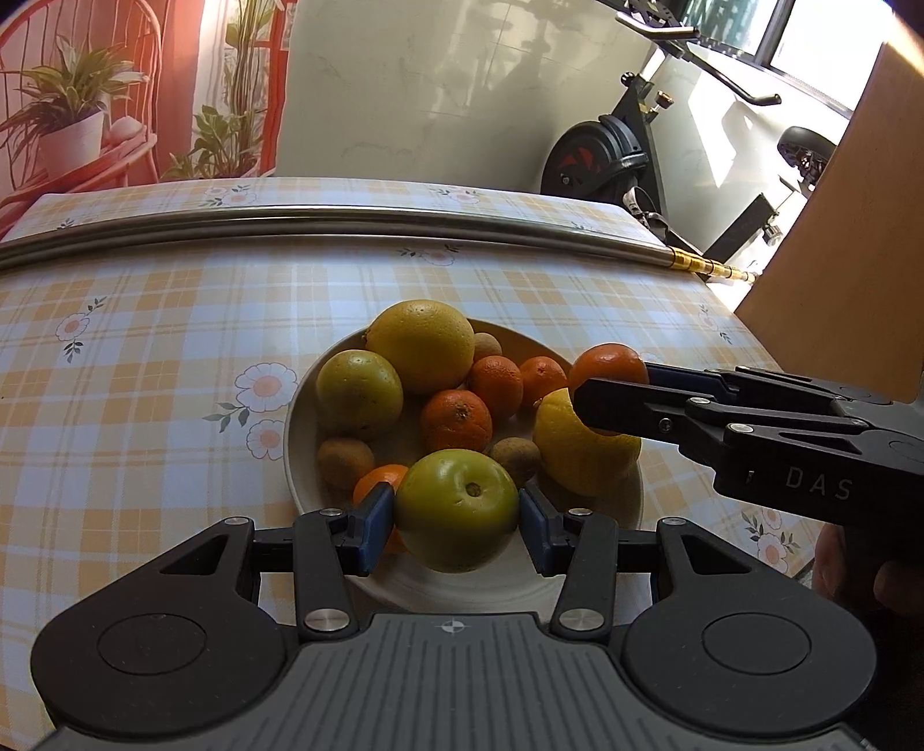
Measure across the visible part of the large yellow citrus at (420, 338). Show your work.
True size ≈ 5.8 cm
Edges: (390, 306), (462, 382)
Size in pixels = √((462 − 390)² + (382 − 306)²) = 105 px
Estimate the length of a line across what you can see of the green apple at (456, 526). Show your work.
True size ≈ 4.1 cm
Edges: (456, 449), (456, 572)
Size in pixels = 572 − 449 = 123 px
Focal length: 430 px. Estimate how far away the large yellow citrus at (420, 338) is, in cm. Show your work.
Distance = focal length × true size / size in pixels = 430 × 5.8 / 105 = 23.8 cm
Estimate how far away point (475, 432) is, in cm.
21.7
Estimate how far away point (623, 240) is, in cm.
47.0
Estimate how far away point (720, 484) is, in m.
0.105
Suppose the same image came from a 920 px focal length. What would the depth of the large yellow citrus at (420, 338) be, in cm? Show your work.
Distance = focal length × true size / size in pixels = 920 × 5.8 / 105 = 50.8 cm
